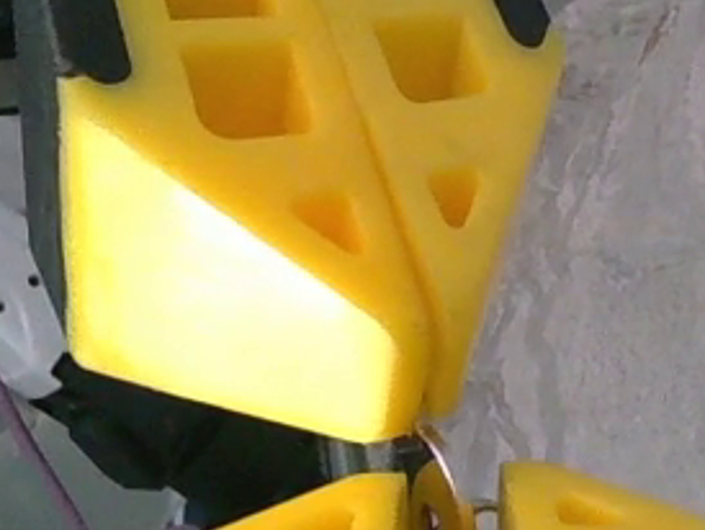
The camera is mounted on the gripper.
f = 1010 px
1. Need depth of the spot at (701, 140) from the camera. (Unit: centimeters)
50.0cm.
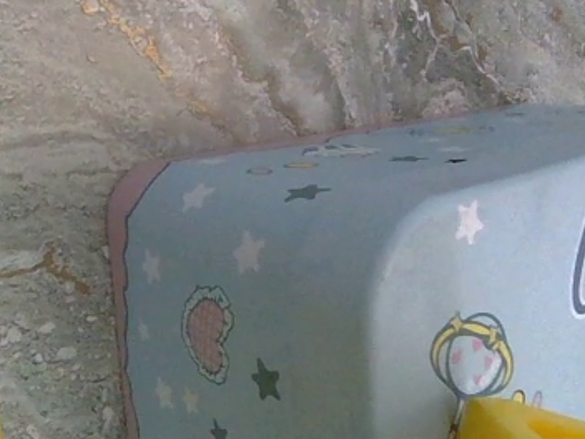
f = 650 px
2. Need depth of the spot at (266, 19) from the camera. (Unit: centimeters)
15.3cm.
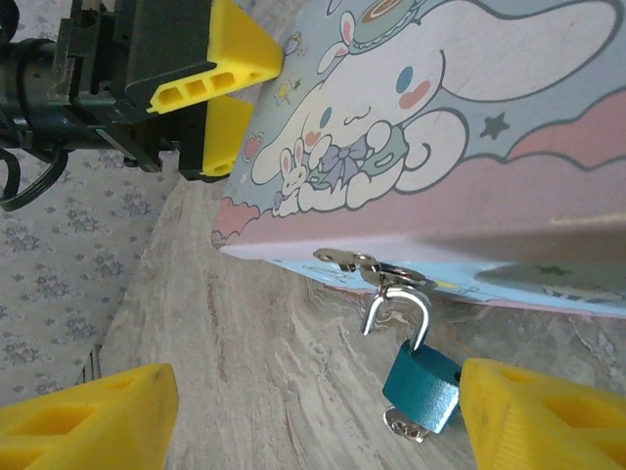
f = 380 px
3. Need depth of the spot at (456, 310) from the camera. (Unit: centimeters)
14.8cm.
